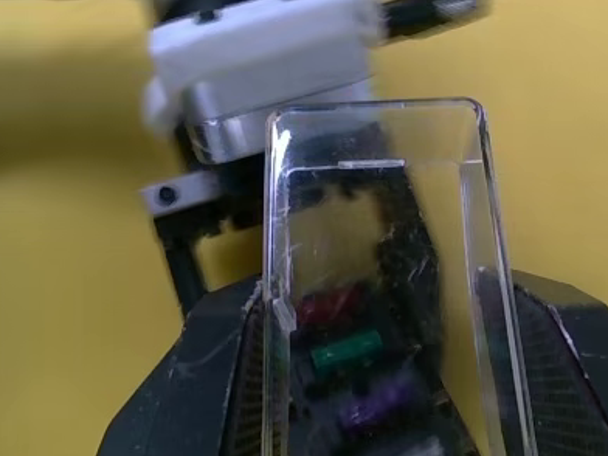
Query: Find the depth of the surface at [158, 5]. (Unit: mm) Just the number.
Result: 180
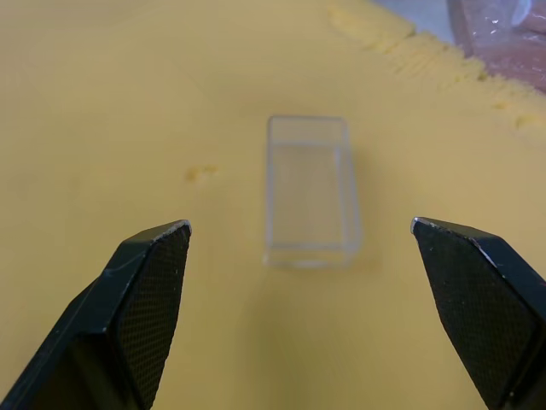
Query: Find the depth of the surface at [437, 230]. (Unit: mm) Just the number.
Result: 88
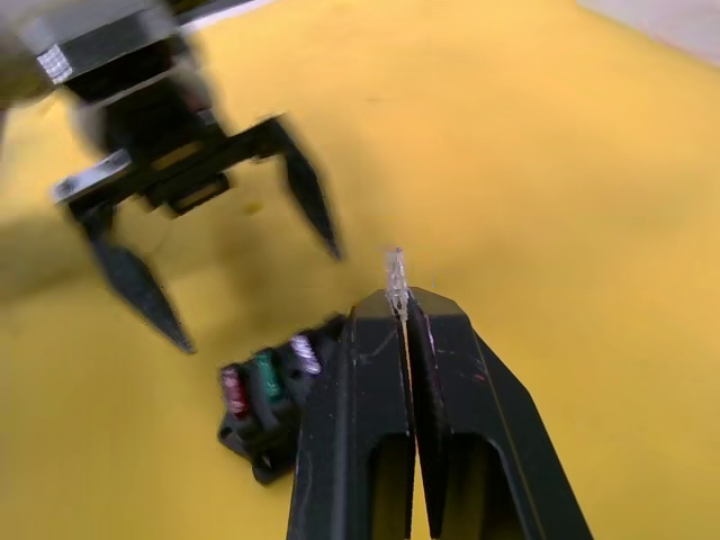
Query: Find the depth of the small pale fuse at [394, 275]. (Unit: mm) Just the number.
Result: 101
